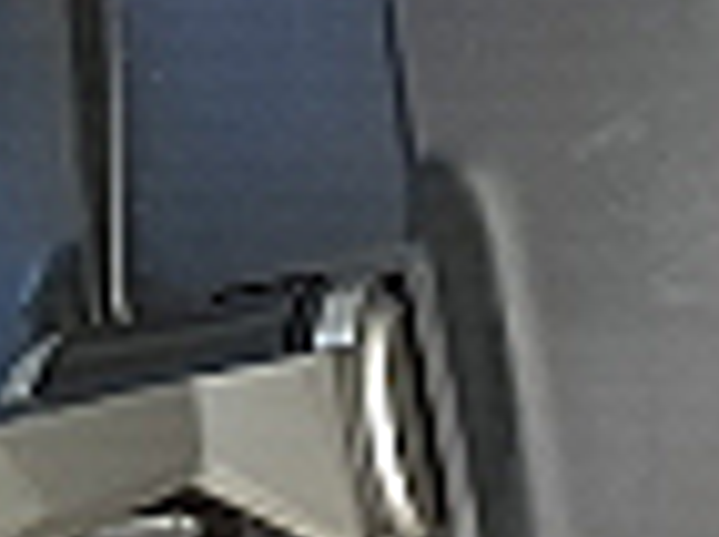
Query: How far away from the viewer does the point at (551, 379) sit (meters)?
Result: Around 0.380 m
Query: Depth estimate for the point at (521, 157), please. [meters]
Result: Around 0.402 m
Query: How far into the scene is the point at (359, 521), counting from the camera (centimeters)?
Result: Around 32.0 cm
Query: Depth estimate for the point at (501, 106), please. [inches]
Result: Around 16.1 in
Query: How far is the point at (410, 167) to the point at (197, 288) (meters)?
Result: Around 0.146 m
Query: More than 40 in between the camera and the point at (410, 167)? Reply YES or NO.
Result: NO
